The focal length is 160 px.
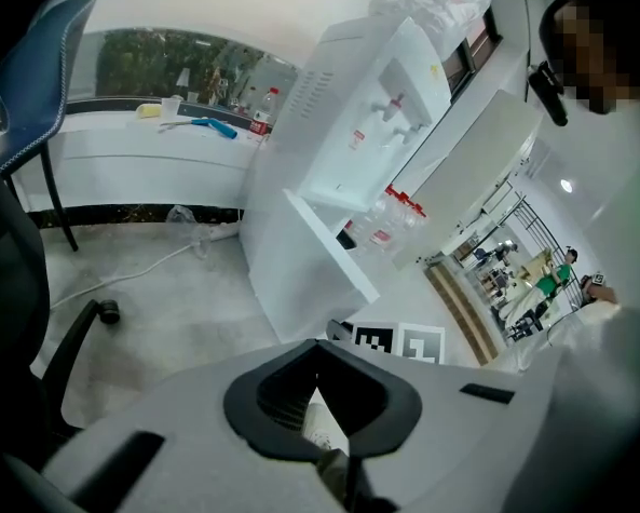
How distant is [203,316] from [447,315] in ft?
6.776

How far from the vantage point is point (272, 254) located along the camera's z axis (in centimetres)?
42.8

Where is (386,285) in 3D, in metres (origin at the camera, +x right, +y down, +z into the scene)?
(0.485, 0.210, 1.126)

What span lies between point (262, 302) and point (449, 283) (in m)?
2.207

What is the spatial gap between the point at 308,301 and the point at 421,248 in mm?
1272

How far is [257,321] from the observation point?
19.99 inches

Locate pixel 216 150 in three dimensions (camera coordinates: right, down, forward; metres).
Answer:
(-0.356, -0.370, 0.450)

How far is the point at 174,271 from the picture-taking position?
1.451ft

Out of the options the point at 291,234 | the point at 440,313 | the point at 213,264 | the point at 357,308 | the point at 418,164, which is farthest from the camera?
the point at 440,313

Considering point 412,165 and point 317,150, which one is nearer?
point 317,150

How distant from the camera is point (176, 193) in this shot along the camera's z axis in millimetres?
473

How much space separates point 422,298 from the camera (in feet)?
4.400

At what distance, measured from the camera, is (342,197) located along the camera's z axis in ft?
1.448

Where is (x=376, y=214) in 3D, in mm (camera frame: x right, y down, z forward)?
(294, -221, 820)

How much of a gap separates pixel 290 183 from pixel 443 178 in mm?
1361

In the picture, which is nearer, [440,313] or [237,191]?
[237,191]

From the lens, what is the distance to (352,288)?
0.849 feet

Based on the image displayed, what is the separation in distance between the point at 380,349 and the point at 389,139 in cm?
47.1

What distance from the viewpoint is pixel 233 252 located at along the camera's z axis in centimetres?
63.2

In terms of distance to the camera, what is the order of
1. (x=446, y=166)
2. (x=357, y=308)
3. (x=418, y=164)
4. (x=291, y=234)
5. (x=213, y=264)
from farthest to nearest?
(x=418, y=164) > (x=446, y=166) > (x=213, y=264) > (x=291, y=234) > (x=357, y=308)

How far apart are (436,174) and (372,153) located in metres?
1.171

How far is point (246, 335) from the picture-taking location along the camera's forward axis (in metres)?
0.460

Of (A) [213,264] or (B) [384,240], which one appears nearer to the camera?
(A) [213,264]
